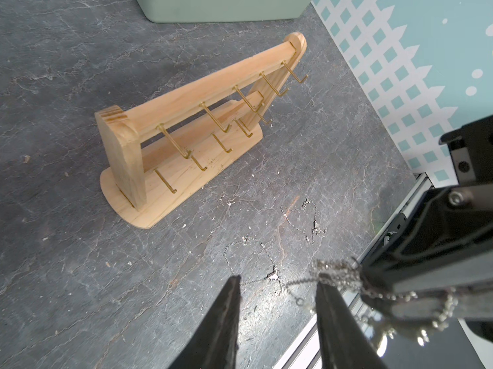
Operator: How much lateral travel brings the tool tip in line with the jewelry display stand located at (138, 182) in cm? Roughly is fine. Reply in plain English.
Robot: Should be 13 cm left.
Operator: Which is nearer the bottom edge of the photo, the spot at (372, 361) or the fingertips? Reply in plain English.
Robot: The spot at (372, 361) is nearer the bottom of the photo than the fingertips.
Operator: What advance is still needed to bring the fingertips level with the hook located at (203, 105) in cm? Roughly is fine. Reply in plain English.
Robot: Estimated 13 cm.
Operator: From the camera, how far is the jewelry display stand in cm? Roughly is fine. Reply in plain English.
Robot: About 20 cm from the camera.
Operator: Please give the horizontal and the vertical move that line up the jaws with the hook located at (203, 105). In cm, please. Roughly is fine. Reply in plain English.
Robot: Approximately 6 cm left and 5 cm up.
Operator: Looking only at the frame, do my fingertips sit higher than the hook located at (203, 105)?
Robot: No.
